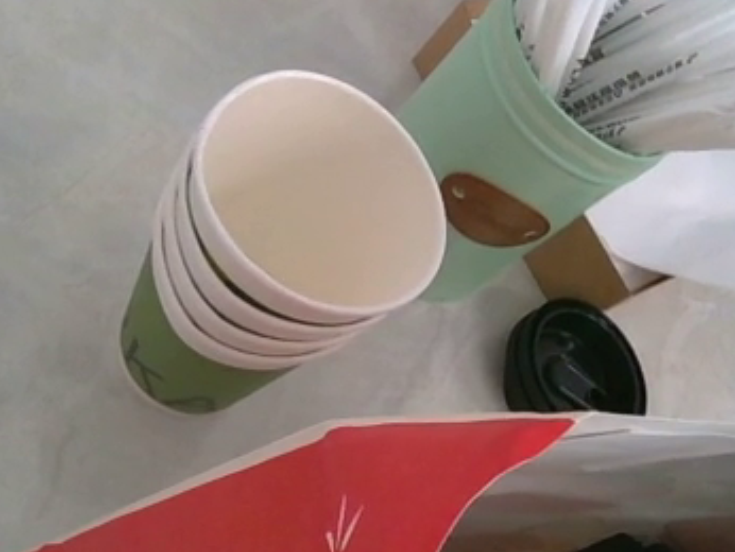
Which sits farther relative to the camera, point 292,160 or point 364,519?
point 292,160

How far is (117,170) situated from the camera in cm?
41.7

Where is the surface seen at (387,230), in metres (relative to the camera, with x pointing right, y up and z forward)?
(0.007, 0.016, 0.301)

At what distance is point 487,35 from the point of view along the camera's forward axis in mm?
370

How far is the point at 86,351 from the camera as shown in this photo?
370 mm

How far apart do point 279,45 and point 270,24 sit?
0.015 meters

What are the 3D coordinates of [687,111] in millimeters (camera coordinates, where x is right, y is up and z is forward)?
(123, 63, 322)

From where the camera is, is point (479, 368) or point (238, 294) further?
point (479, 368)

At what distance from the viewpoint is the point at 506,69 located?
358 millimetres

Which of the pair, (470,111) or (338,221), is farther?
(470,111)

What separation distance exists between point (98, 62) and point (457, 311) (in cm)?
23.4

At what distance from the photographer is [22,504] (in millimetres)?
331

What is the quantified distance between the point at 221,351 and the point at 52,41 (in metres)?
0.231

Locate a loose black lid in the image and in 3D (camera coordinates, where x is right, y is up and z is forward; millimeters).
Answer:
(574, 359), at (122, -49, 484)

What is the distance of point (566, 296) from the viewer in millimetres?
511

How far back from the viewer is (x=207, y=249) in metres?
0.256

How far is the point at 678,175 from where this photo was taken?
1.898 feet

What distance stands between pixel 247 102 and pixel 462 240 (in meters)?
0.175
